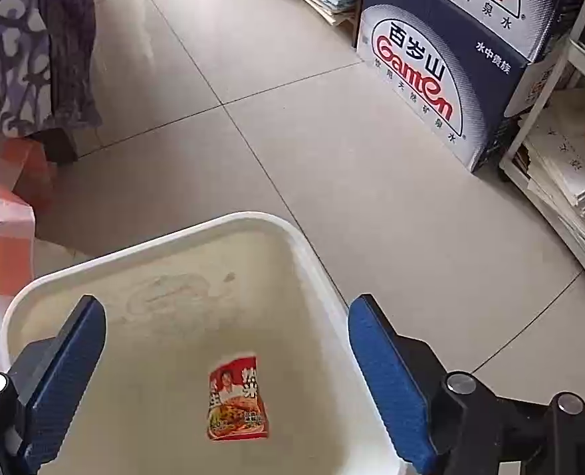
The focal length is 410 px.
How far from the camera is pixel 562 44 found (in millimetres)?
440

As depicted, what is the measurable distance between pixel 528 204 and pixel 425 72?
293 mm

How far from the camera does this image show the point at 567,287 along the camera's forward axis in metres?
0.57

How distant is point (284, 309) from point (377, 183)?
0.36 meters

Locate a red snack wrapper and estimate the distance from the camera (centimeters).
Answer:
(238, 398), 38.9 centimeters

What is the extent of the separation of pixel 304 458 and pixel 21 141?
53.5 cm

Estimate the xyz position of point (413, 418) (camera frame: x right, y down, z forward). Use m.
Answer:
(0.026, 0.037, 0.077)

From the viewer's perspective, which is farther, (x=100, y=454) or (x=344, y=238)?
(x=344, y=238)

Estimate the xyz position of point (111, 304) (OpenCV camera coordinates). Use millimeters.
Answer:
(-139, 55, 295)

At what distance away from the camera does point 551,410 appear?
0.249 feet

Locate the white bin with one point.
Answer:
(70, 290)

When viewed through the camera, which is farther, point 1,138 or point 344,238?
point 344,238

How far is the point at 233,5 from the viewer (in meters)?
0.89

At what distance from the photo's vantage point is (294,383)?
0.41 metres

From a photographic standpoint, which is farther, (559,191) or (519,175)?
(519,175)

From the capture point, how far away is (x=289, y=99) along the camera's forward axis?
0.72m

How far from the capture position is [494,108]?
549mm

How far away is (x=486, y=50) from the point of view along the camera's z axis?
504 millimetres

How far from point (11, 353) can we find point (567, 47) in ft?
2.23
